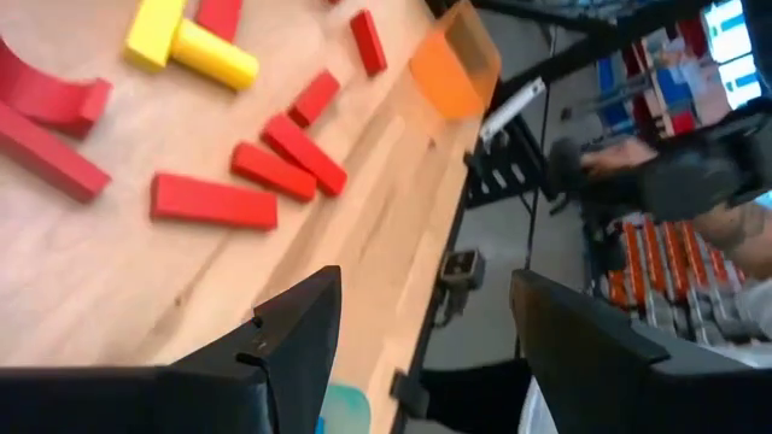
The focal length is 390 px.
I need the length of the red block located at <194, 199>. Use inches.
3.5 inches.
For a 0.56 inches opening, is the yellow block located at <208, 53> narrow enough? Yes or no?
No.
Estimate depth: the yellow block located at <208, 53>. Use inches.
11.7 inches.
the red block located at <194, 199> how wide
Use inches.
1.1 inches.
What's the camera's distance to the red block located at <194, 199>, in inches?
10.6 inches.
